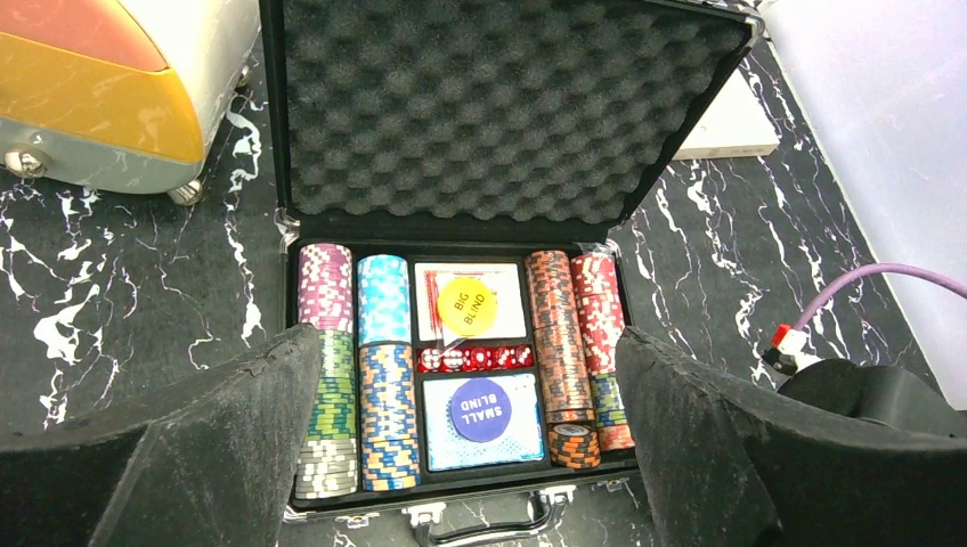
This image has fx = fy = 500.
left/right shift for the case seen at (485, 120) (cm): right: 1.0
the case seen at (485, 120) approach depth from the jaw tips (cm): 22.2
